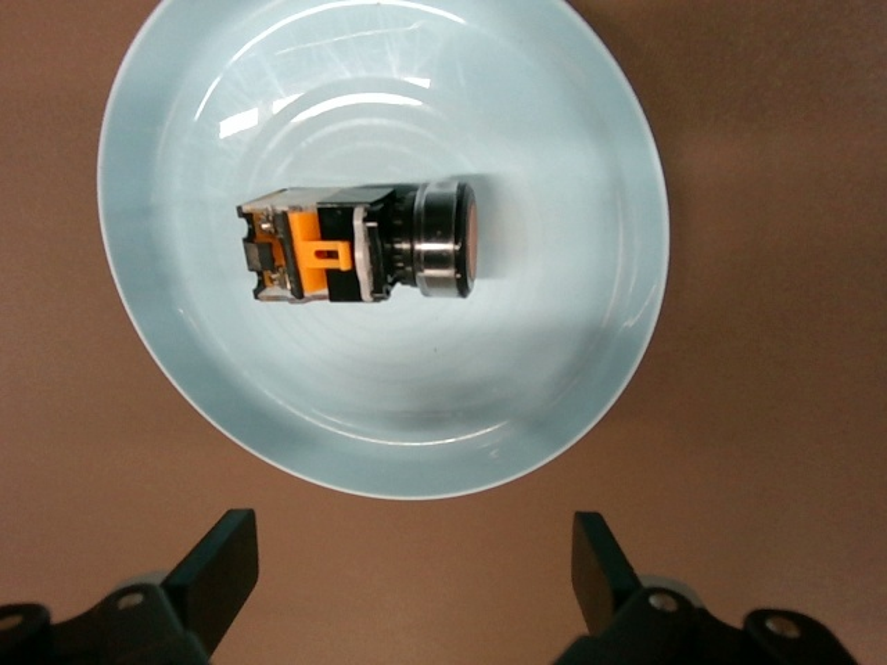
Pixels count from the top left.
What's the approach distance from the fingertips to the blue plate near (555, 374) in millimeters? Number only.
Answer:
34
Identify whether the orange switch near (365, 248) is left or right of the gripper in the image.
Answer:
left
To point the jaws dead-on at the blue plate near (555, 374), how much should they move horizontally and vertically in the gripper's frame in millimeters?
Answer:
right 49; up 46
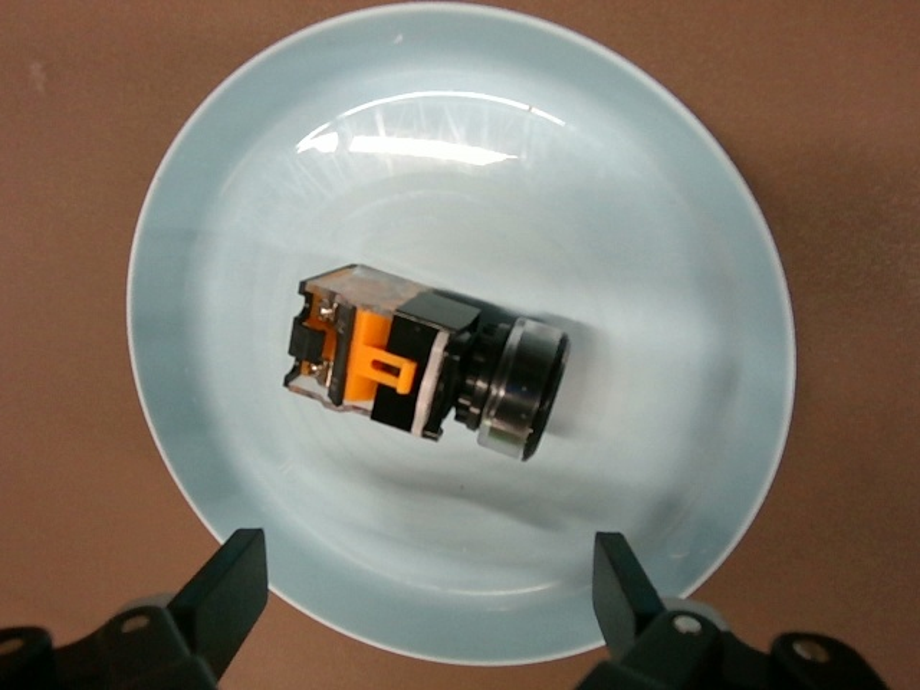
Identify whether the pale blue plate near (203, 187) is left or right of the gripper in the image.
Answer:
left
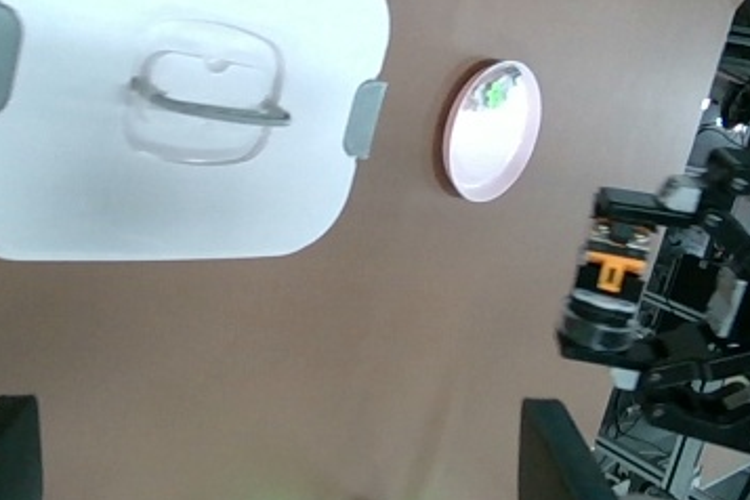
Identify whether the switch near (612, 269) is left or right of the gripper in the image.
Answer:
right
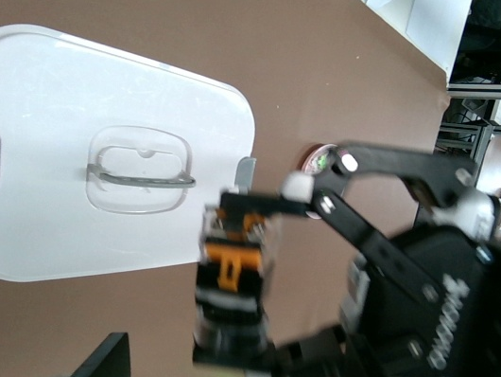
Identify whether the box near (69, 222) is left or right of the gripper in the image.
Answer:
left
